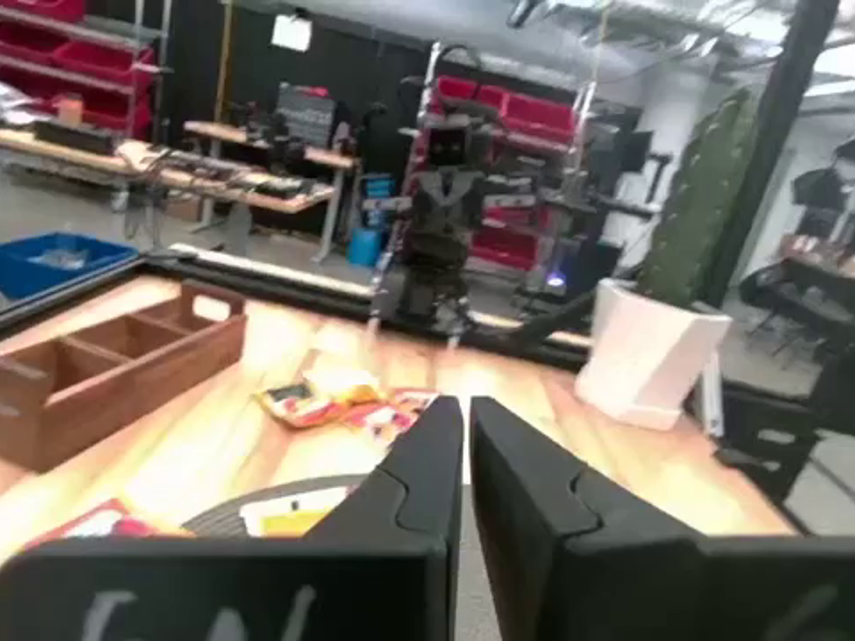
**Looking at this photo, what's the depth of the wooden compartment box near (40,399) (cm)?**
34.6 cm

**Is the gripper more to the left than the wooden compartment box is? Write 1 for yes and 0 for no.**
0

